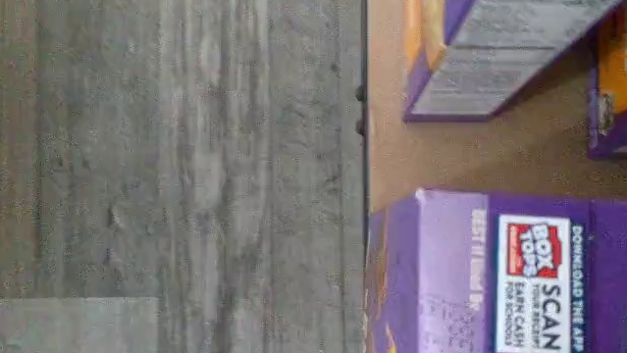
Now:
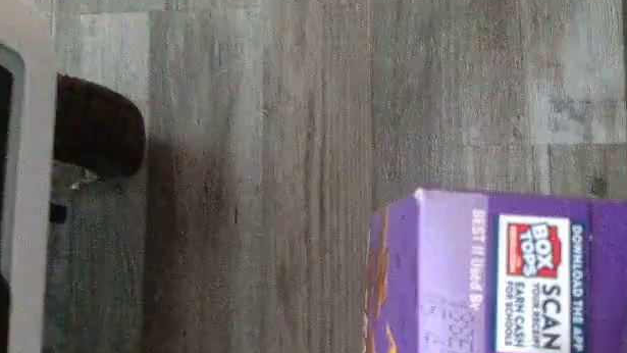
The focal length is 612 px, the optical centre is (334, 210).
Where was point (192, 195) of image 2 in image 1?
out of view
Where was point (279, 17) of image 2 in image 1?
out of view
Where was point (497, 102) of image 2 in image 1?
out of view
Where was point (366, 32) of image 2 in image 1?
out of view
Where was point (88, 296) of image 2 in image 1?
out of view
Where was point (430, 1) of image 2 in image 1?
out of view
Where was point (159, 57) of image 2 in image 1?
out of view
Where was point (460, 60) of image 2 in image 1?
out of view
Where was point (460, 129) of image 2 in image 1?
out of view
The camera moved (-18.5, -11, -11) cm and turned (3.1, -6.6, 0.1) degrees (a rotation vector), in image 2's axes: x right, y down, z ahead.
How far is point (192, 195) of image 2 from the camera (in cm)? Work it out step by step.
Same point in image 1: out of view, so can't triangulate
Depth ≈ 57.6 cm
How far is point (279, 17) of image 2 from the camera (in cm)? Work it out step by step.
Same point in image 1: out of view, so can't triangulate
Depth ≈ 58.6 cm
